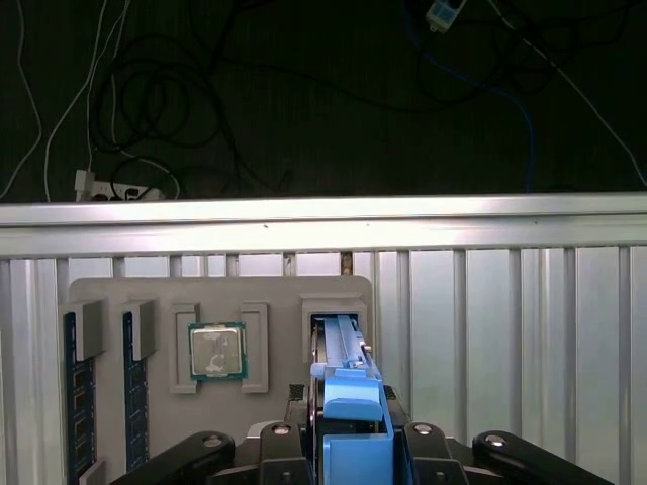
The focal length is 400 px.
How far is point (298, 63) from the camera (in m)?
1.100
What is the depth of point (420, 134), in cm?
111.1
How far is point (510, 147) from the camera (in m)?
1.116
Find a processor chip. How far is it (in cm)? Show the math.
Location: (216, 344)
Edge pixels: (190, 352), (244, 350)
Apparent size = √((244 - 190)² + (352 - 350)²) = 54 px
Physical size ≈ 3.5 cm
Depth = focal length · physical size / apparent size = 400 · 3.5 / 54 = 25.9 cm
